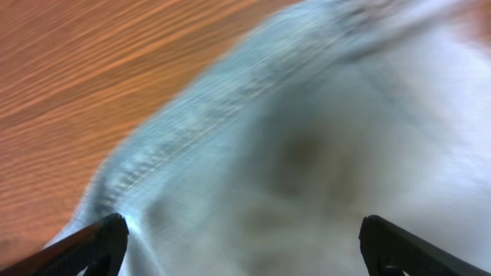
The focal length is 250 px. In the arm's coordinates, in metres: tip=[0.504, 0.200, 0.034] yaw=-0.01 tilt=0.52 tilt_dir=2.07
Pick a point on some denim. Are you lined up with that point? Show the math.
Denim: pixel (324, 133)
Going straight down, the gripper lands at: (262, 204)
Gap right in the picture ≈ 0.031 m
Gap up in the picture ≈ 0.037 m
Picture right, in the arm's axes = (cos(yaw), sin(yaw)) = (cos(-0.01), sin(-0.01)) = (1.000, -0.010)
Picture up, in the arm's axes = (-sin(yaw), cos(yaw)) = (0.010, 1.000)
Move = gap right × picture right + gap up × picture up = 0.031 × (1.000, -0.010) + 0.037 × (0.010, 1.000) = (0.031, 0.037) m
Goal = tip + move = (0.504, 0.200) + (0.031, 0.037) = (0.535, 0.237) m
Distance to move = √(0.031² + 0.037²) = 0.048 m
Lined up (within 0.02 m)? 0.048 ≥ 0.02, so no
